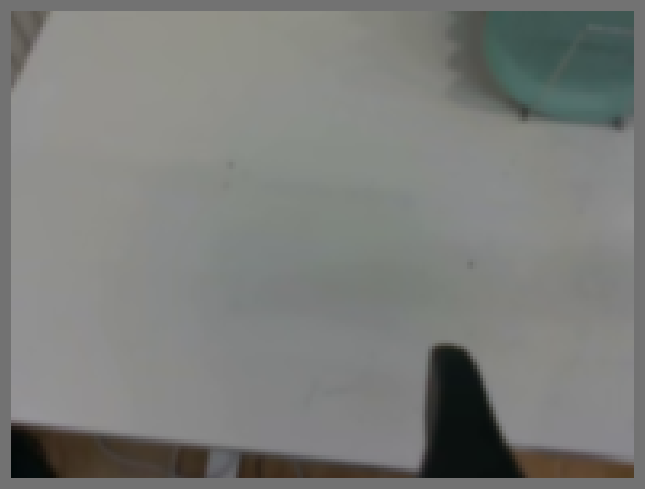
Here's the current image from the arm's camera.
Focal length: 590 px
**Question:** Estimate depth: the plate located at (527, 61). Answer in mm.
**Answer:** About 529 millimetres

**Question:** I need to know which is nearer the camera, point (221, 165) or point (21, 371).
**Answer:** Point (21, 371)

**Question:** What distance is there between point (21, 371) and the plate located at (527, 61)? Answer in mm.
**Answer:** About 477 millimetres

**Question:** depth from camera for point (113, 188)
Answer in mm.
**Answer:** About 497 millimetres

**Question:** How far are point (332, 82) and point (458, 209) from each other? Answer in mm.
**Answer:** About 171 millimetres

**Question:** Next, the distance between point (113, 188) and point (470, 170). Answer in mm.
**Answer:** About 299 millimetres

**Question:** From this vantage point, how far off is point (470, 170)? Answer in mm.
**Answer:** About 505 millimetres

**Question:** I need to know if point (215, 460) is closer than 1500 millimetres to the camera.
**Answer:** Yes

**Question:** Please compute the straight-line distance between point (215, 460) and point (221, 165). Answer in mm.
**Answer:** About 706 millimetres

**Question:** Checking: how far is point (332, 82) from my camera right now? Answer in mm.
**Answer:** About 550 millimetres

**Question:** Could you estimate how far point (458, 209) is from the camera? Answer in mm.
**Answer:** About 487 millimetres

